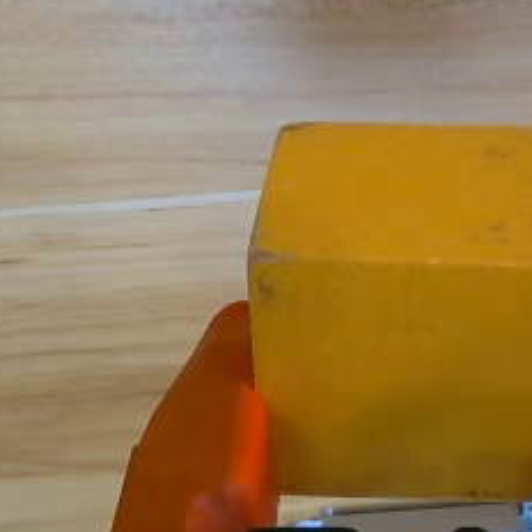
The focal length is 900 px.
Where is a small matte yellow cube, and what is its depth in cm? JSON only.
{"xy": [423, 264], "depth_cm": 10.8}
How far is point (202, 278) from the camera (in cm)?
23.8
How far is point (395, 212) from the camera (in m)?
0.12
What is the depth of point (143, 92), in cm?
20.9
